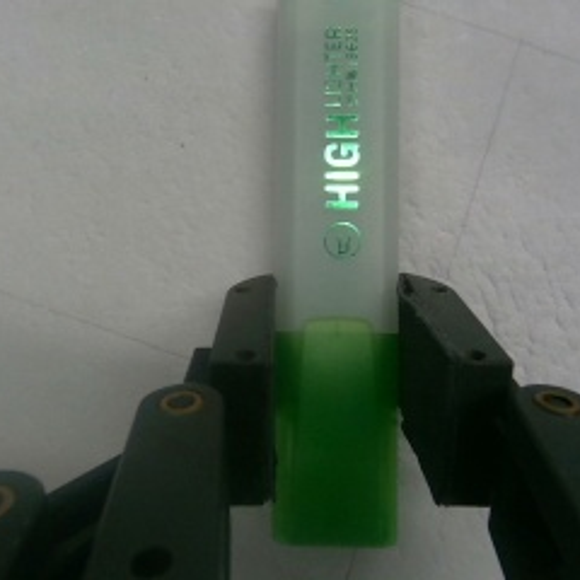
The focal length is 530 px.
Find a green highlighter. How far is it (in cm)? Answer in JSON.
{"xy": [337, 32], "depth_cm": 9.2}
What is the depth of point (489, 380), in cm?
7.0
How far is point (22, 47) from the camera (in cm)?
11.7
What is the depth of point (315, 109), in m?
0.090
